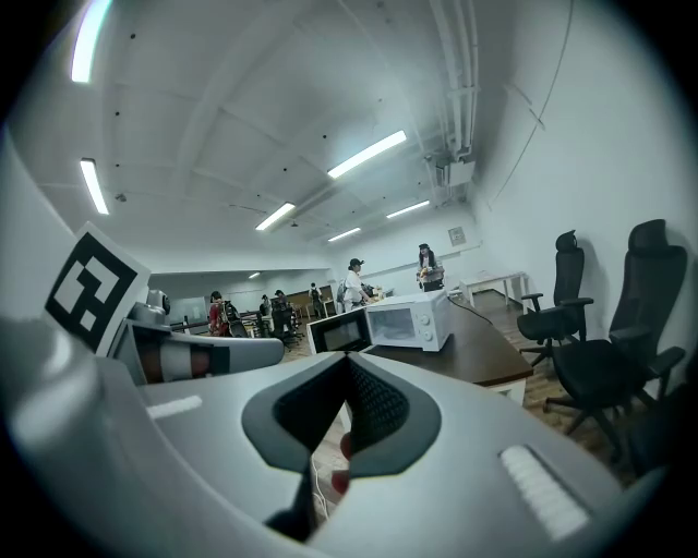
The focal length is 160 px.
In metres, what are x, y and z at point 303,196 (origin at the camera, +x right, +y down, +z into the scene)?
(-1.177, -1.956, 3.840)

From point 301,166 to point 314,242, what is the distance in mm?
3428

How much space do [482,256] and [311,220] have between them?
534.1cm

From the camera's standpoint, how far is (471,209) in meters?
4.094

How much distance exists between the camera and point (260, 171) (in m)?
2.724

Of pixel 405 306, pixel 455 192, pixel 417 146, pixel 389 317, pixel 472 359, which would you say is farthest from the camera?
pixel 455 192

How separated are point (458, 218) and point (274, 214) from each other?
5.072m

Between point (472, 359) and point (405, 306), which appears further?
point (405, 306)

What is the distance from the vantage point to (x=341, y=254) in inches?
252.63

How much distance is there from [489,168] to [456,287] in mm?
3450

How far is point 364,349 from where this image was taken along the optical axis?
0.913 meters

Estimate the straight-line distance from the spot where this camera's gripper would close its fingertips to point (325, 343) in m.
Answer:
0.764

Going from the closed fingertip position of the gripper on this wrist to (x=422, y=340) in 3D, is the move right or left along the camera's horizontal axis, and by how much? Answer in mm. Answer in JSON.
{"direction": "right", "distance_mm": 343}

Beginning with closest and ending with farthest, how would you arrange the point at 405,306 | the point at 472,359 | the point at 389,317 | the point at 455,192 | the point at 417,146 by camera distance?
the point at 472,359 → the point at 405,306 → the point at 389,317 → the point at 417,146 → the point at 455,192

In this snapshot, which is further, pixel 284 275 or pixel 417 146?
pixel 284 275

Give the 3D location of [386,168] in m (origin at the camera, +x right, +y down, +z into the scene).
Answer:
(0.725, -2.149, 2.968)

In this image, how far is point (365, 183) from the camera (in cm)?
358.7

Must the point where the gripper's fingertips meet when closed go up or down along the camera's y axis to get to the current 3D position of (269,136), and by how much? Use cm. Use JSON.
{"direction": "up", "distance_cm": 229.2}

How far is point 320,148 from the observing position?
8.303 ft

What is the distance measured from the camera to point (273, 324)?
3495 mm

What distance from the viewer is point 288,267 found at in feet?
17.270

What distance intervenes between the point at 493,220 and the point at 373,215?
3438mm

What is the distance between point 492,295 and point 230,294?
26.302 ft

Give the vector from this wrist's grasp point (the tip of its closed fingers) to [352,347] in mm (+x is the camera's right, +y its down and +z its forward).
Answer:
(19, 355, 776)

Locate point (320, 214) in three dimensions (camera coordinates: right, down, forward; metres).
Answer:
(-0.914, -1.809, 4.731)

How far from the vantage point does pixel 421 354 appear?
0.702m

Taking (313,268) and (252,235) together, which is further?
(313,268)
